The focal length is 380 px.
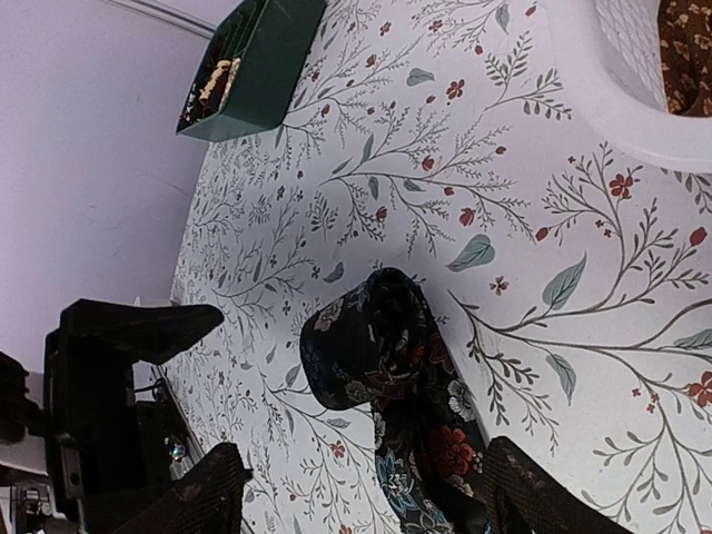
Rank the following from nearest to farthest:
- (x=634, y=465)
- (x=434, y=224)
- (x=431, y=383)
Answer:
(x=634, y=465) < (x=431, y=383) < (x=434, y=224)

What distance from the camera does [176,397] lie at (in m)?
0.612

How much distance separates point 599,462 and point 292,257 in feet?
1.026

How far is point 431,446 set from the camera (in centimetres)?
20.5

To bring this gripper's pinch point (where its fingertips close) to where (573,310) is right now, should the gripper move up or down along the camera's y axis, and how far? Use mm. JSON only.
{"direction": "up", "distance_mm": 29}

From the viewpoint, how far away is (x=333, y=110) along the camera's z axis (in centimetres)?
36.9

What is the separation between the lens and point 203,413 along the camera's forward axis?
49.5 cm

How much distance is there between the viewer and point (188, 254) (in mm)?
664

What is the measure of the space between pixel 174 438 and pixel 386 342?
54.8cm

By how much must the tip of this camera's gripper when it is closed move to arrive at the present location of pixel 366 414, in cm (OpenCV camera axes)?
(0.5, 5.6, 16.6)

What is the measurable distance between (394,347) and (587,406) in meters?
0.109

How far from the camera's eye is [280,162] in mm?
437

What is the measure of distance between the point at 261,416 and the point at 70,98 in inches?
28.04

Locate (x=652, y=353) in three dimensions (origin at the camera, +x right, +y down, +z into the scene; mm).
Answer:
(134, 40, 133)

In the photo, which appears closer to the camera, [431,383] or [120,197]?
[431,383]

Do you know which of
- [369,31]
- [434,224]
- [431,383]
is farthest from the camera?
[369,31]

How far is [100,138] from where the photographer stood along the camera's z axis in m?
0.624

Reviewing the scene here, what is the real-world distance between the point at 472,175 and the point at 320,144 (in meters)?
0.194

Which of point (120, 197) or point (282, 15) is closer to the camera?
point (282, 15)

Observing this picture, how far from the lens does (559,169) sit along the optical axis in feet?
0.605

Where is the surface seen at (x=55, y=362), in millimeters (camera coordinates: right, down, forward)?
(-146, 47, 138)

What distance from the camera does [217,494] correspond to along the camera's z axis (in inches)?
2.94

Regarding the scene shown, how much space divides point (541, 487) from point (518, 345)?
0.132 m

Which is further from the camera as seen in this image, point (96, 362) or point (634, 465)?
point (96, 362)

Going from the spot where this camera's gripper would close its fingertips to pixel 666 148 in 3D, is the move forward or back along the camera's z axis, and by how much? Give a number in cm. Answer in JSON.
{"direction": "back", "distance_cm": 3.0}

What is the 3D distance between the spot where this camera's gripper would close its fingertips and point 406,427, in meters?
0.121

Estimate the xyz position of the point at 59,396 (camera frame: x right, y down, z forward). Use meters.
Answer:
(-0.138, 0.061, 0.131)
